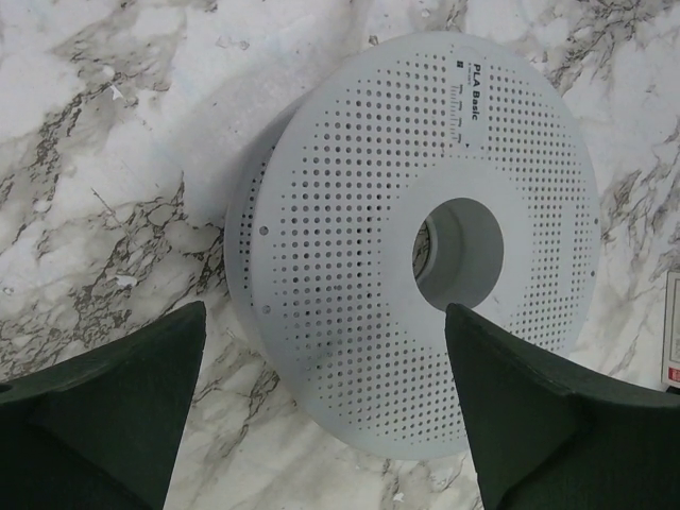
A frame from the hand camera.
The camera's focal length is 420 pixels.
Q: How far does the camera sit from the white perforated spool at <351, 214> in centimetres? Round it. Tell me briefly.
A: 17 cm or so.
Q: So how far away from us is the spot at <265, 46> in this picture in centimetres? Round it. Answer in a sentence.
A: It's roughly 21 cm from the lens.
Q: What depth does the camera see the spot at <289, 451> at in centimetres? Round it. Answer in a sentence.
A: That's 24 cm.
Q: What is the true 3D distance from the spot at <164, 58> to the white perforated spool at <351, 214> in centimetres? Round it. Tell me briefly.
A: Around 12 cm, point to point.
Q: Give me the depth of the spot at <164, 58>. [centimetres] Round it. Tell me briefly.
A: Close to 19 cm.
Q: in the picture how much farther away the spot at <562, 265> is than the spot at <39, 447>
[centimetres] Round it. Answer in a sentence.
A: Depth difference is 16 cm.
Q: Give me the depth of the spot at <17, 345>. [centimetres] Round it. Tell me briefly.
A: Close to 18 cm.
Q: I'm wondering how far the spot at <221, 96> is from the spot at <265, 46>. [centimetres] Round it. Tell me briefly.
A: roughly 4 cm
